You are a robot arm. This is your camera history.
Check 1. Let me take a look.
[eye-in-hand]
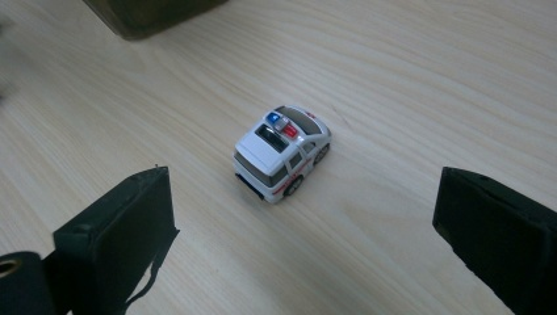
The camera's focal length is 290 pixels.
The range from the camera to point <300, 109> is 187 millimetres.
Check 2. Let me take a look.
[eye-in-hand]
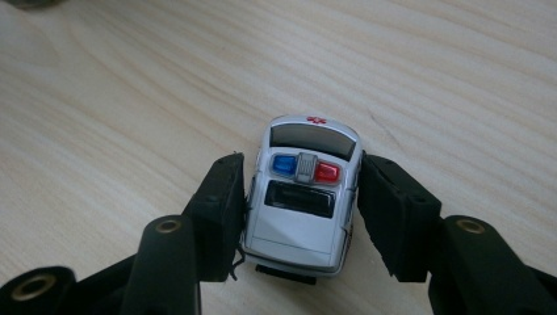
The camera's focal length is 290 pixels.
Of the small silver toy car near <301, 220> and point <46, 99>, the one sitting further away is point <46, 99>.
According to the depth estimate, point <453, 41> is 140 millimetres from the camera.
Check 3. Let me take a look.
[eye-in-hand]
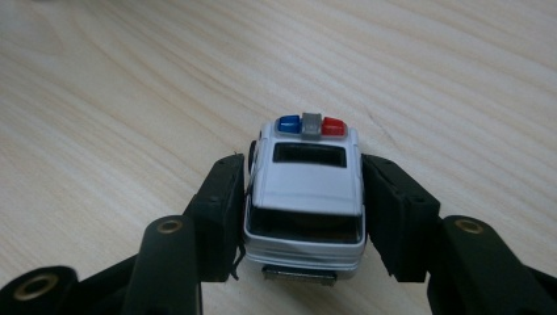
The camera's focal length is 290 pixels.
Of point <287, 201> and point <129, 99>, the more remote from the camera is point <129, 99>.
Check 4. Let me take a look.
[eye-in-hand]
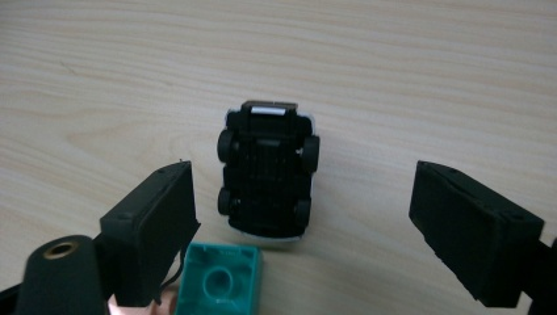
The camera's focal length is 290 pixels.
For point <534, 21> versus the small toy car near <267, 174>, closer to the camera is the small toy car near <267, 174>.
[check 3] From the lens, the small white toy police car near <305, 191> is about 84 millimetres away.
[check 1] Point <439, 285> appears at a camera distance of 157 millimetres.
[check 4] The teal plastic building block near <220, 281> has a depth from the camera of 126 millimetres.
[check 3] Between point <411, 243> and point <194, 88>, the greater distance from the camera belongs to point <194, 88>.
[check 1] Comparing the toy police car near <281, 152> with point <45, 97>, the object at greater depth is point <45, 97>.
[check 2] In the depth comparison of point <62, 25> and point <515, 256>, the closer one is point <515, 256>.
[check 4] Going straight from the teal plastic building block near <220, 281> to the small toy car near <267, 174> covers 52 millimetres.
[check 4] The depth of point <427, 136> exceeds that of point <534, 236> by 101 millimetres.
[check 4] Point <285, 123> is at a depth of 119 millimetres.
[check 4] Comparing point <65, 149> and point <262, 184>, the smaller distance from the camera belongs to point <262, 184>.
